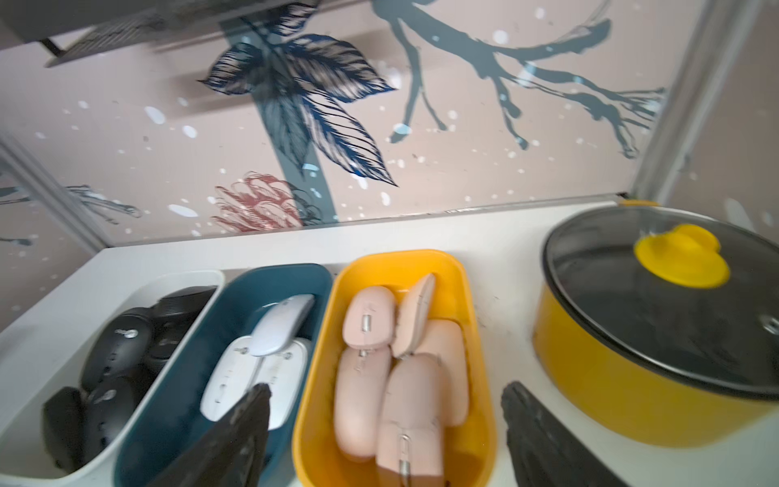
Operator: What is the vertical displacement of the yellow pot located at column 669, row 406 from the gripper axis in the tool frame?
A) 88 millimetres up
B) 88 millimetres down
Robot: B
Operator: How far to the side of the end effector does the black mouse located at column 125, row 339 lie?
A) 324 millimetres left
B) 324 millimetres right
Robot: A
Operator: Tell me the sideways distance I'd have to cover to line up with the yellow pot located at column 669, row 406.
A) 190 millimetres left
B) 190 millimetres right
Robot: B
